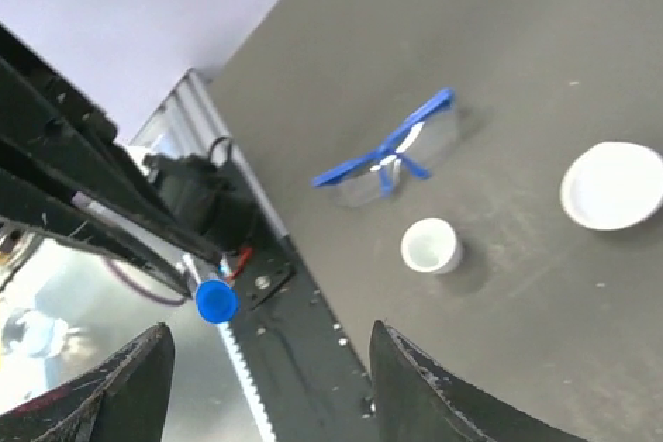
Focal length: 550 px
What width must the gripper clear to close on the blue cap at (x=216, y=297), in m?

0.013 metres

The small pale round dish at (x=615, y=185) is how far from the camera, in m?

0.386 metres

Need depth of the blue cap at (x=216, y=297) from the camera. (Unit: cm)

18.0 centimetres

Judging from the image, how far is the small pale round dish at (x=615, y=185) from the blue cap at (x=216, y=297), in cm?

33.6 centimetres

